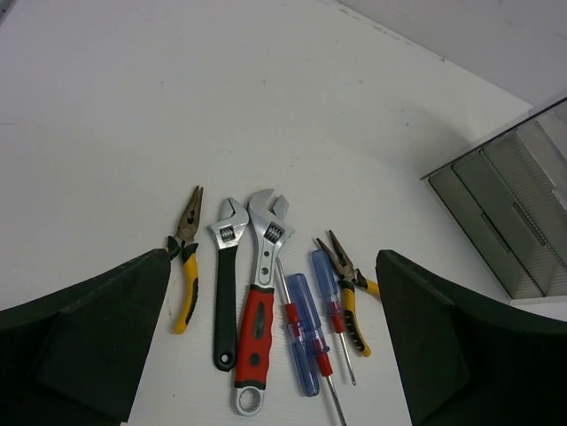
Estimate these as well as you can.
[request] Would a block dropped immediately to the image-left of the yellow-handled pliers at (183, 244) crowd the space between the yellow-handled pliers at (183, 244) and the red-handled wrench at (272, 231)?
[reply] No
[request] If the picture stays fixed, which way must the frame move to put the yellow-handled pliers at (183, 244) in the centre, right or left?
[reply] Left
